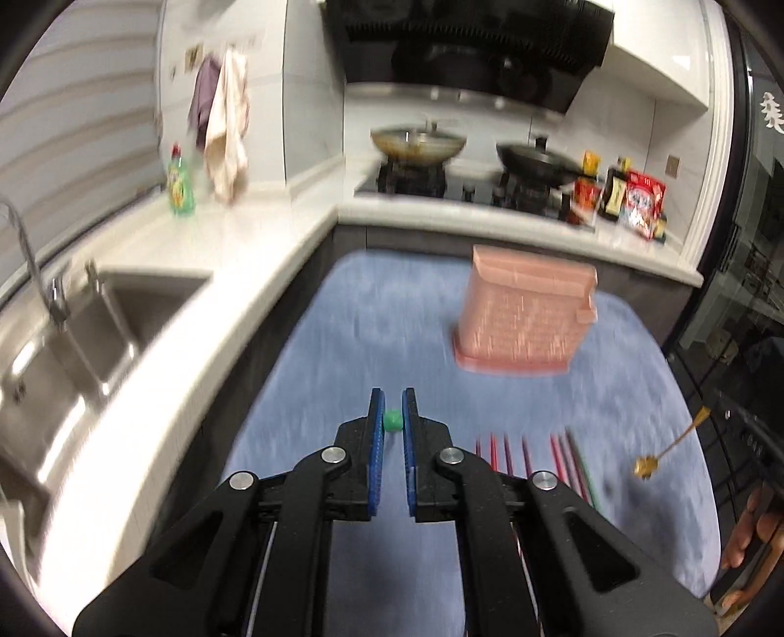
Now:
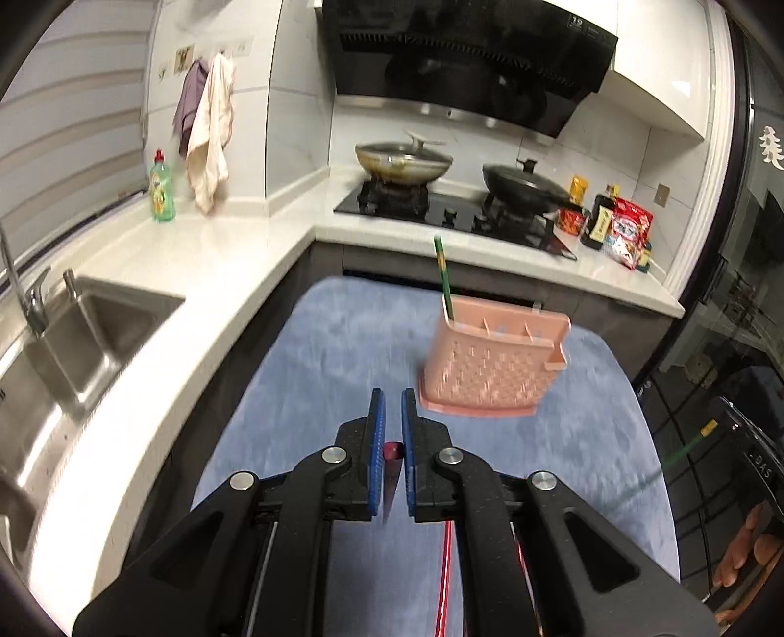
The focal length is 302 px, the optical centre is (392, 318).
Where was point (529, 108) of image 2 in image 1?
[536, 87]
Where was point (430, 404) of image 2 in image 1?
[466, 361]
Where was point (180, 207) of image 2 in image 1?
[200, 199]
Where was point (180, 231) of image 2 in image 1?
[201, 221]
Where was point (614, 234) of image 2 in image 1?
[629, 206]
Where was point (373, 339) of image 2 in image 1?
[404, 306]
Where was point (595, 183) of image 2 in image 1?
[607, 157]
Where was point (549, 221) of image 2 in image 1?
[565, 196]
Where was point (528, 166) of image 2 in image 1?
[540, 142]
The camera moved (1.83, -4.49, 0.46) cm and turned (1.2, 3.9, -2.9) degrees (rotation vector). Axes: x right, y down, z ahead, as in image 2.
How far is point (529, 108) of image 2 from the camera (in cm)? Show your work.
In image 1: (536, 87)
Lens distortion: too large to triangulate
Depth ≈ 83.7 cm
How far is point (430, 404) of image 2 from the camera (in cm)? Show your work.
In image 1: (466, 361)
Lens distortion: small
With the camera's turn undone = (466, 361) rotated by (-1.2, -3.9, 2.9) degrees = (442, 370)
Parallax in y = 370 - 404 = -34 px
Pixels from centre = 370 - 318 = 52 px
Depth = (focal length * move down - pixels from centre * move ahead) / parallax = (302 * (-4.49) - 52 * 0.46) / (-34) = (-1355.98 - 23.92) / (-34) = -1379.9 / (-34) = 40.6 cm
